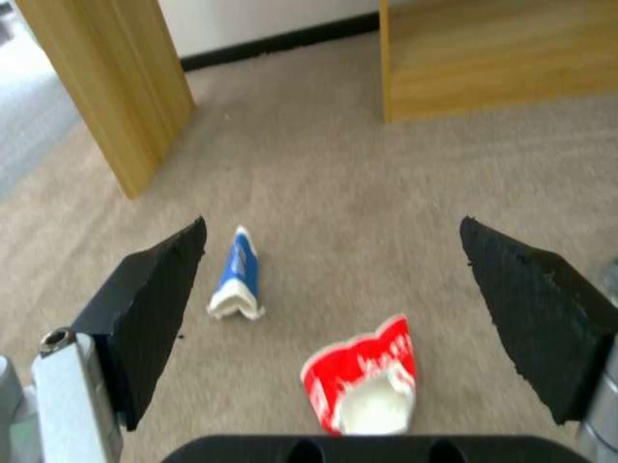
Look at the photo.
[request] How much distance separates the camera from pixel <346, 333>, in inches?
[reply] Somewhere near 17.6 inches.
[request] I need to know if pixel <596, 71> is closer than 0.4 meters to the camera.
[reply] no
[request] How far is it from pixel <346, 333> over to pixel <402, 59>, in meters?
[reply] I'd say 0.497 meters.
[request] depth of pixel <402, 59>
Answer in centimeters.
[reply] Roughly 70.2 centimeters from the viewpoint.
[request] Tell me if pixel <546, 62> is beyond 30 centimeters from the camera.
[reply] yes
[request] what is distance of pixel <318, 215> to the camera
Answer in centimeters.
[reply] Looks like 60.9 centimeters.
